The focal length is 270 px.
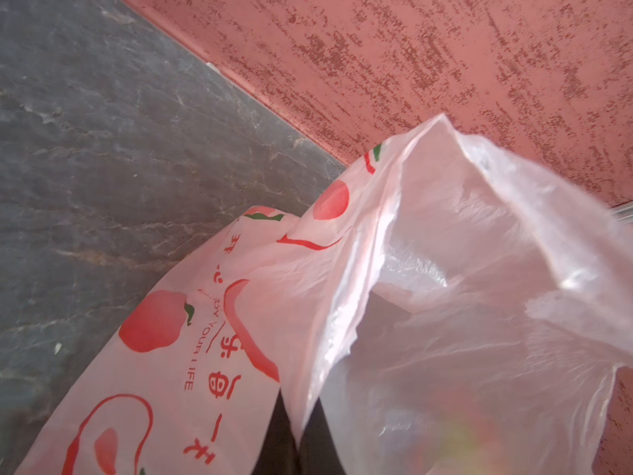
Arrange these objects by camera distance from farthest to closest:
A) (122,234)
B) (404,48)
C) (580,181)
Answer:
(580,181) > (404,48) > (122,234)

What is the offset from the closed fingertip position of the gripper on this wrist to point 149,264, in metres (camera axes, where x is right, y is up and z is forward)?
(-0.144, 0.028, 0.137)

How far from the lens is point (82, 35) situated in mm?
265

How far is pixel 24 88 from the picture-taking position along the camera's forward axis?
21.3 cm

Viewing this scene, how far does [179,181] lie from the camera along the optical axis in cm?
28.1

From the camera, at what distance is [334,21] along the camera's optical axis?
360 millimetres

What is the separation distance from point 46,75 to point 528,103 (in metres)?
0.639

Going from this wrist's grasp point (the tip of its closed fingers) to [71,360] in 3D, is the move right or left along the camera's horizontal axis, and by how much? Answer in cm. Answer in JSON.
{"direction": "left", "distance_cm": 16.5}

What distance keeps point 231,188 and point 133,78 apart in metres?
0.156

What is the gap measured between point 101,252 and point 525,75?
58.4 cm

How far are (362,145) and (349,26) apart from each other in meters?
0.197

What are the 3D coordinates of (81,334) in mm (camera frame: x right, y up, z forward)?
(-173, -66, 184)

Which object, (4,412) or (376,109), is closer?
(4,412)

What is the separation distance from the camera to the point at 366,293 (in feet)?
0.302

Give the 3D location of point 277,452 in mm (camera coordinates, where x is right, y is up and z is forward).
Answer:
(-10, -47, 63)

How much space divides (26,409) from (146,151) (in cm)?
21.7

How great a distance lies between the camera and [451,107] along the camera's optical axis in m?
0.464

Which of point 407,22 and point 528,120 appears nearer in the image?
point 407,22

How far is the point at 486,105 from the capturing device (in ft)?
1.513

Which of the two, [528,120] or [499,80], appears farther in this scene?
[528,120]

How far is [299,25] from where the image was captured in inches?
14.33

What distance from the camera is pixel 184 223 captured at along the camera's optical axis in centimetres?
26.8

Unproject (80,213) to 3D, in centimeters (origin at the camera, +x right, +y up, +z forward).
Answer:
(-19.8, 1.9, 20.9)

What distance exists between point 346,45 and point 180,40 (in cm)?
23.4

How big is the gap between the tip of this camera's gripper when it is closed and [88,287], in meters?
0.200

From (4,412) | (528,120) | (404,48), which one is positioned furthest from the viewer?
(528,120)

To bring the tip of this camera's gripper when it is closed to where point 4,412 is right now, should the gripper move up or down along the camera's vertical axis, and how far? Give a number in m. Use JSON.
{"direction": "down", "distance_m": 0.049}
